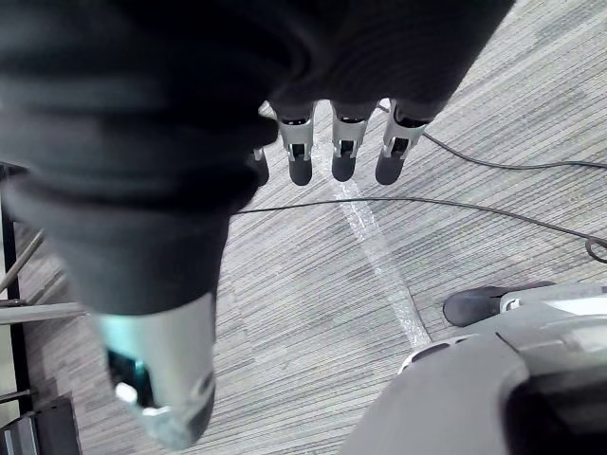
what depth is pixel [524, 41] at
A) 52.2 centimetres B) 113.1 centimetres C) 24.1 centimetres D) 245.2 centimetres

A

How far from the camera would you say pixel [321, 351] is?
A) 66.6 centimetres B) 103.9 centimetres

A

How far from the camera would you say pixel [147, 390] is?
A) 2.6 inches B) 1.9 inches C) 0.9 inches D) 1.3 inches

A

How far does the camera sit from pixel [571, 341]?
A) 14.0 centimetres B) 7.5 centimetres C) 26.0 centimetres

A

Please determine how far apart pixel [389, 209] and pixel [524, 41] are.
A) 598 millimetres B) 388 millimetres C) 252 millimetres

B

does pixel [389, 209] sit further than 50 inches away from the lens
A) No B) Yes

A

